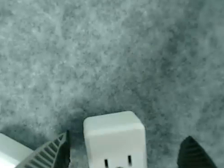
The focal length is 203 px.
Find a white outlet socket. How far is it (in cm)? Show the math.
Pixel: (115, 159)
Edges: (89, 166), (146, 157)
Size in the image = sqrt((146 - 89)^2 + (166 - 157)^2) = 58 px
Physical size ≈ 3.3 cm
Depth = focal length * physical size / size in the image = 203 * 3.3 / 58 = 11.5 cm
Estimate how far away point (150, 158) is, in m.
0.144
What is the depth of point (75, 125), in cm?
13.0
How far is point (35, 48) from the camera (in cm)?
11.1
